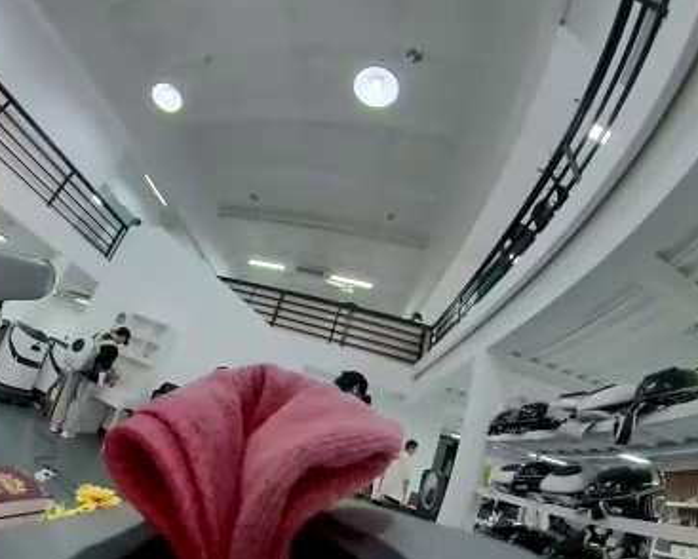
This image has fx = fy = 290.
- Range to pixel x=297, y=231? I need it in metres.
- 6.4 m
- Range to pixel x=162, y=238? I need it in metres.
- 3.7 m
- Range to pixel x=387, y=168? I need it in metres.
- 5.1 m
- Range to pixel x=105, y=172? I need it in metres.
- 3.7 m
- Range to pixel x=436, y=331? I need it in metres.
- 5.0 m
